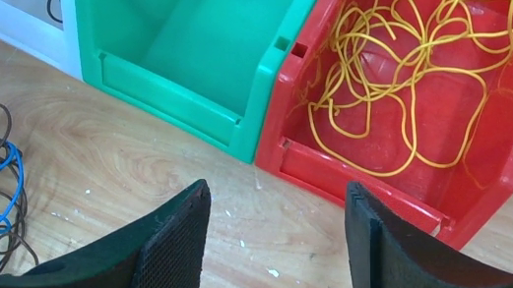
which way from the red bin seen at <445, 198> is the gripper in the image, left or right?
Left

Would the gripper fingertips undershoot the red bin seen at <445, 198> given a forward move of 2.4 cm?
Yep

